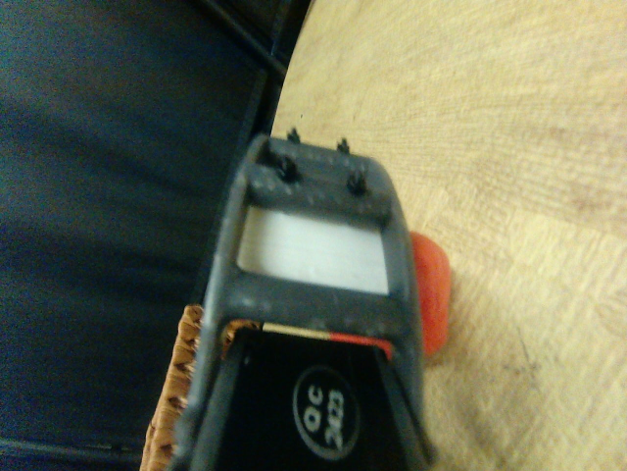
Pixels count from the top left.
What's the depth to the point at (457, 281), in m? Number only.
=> 0.101
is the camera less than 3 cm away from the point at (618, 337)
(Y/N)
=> N
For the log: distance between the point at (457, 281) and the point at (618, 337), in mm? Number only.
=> 43
